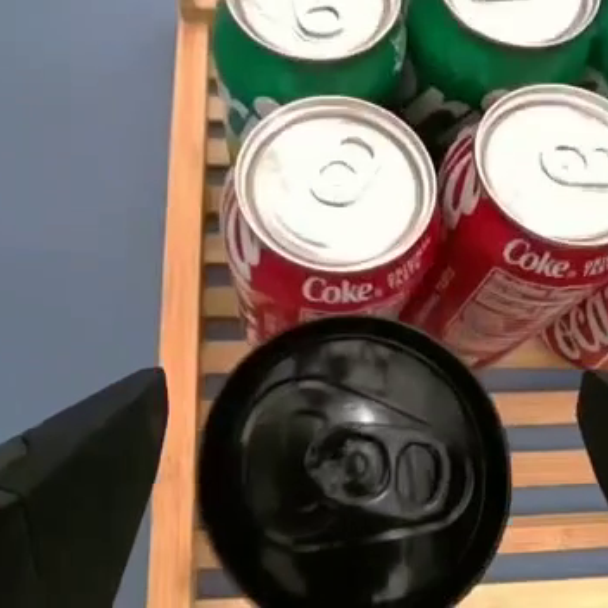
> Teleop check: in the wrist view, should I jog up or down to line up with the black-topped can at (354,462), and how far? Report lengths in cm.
0.7 down
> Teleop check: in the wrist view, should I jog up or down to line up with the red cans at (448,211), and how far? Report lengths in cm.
2.1 up
